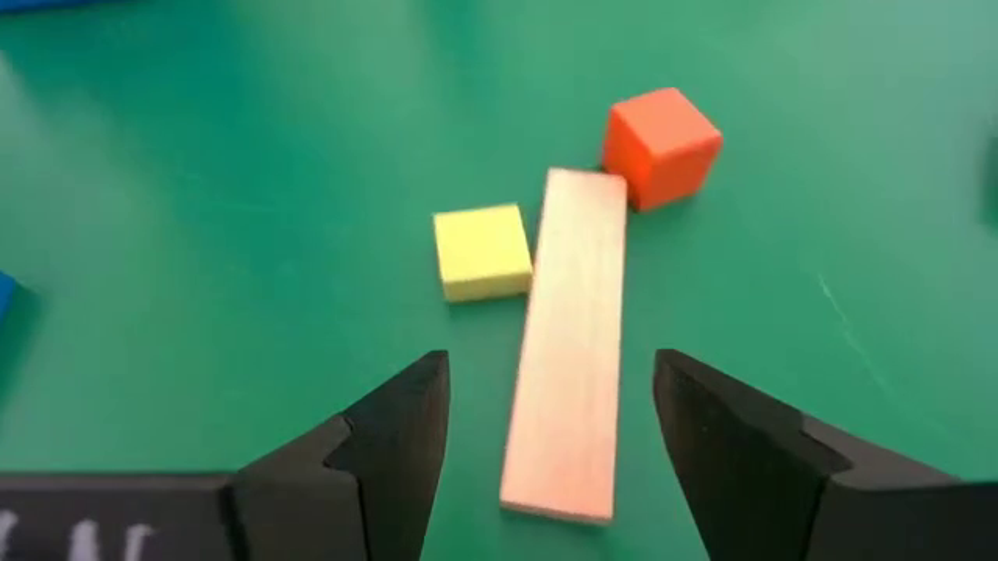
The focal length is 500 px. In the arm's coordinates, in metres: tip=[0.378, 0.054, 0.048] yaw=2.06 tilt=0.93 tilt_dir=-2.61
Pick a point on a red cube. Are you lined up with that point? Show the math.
Red cube: pixel (660, 147)
Where the gripper would land if lowered vertically: (547, 425)
Error right in the picture ≈ 0.043 m
Error up in the picture ≈ 0.088 m
Picture right, in the arm's axes = (cos(yaw), sin(yaw)) = (cos(2.06), sin(2.06)) = (-0.470, 0.883)
Picture up, in the arm's axes = (-sin(yaw), cos(yaw)) = (-0.883, -0.470)
Move = error right × picture right + error up × picture up = 0.043 × (-0.470, 0.883) + 0.088 × (-0.883, -0.470) = (-0.098, -0.003) m
Goal = tip + move = (0.378, 0.054) + (-0.098, -0.003) = (0.280, 0.051) m
Length of the move = √((-0.098)² + (-0.003)²) = 0.098 m
Lined up (within 0.02 m)? 0.098 ≥ 0.02, so no
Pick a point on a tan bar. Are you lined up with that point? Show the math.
Tan bar: pixel (569, 343)
Where the gripper would land if lowered vertically: (547, 425)
Error right in the picture ≈ 0.009 m
Error up in the picture ≈ 0.025 m
Picture right, in the arm's axes = (cos(yaw), sin(yaw)) = (cos(2.06), sin(2.06)) = (-0.470, 0.883)
Picture up, in the arm's axes = (-sin(yaw), cos(yaw)) = (-0.883, -0.470)
Move = error right × picture right + error up × picture up = 0.009 × (-0.470, 0.883) + 0.025 × (-0.883, -0.470) = (-0.026, -0.004) m
Goal = tip + move = (0.378, 0.054) + (-0.026, -0.004) = (0.352, 0.050) m
Length of the move = √((-0.026)² + (-0.004)²) = 0.026 m
Lined up (within 0.02 m)? 0.026 ≥ 0.02, so no
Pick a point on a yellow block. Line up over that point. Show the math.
Yellow block: pixel (482, 248)
Where the gripper would land if lowered vertically: (547, 425)
Error right in the picture ≈ -0.018 m
Error up in the picture ≈ 0.057 m
Picture right, in the arm's axes = (cos(yaw), sin(yaw)) = (cos(2.06), sin(2.06)) = (-0.470, 0.883)
Picture up, in the arm's axes = (-sin(yaw), cos(yaw)) = (-0.883, -0.470)
Move = error right × picture right + error up × picture up = -0.018 × (-0.470, 0.883) + 0.057 × (-0.883, -0.470) = (-0.042, -0.043) m
Goal = tip + move = (0.378, 0.054) + (-0.042, -0.043) = (0.336, 0.011) m
Length of the move = √((-0.042)² + (-0.043)²) = 0.060 m
Lined up before moving (within 0.02 m)? 0.060 ≥ 0.02, so no
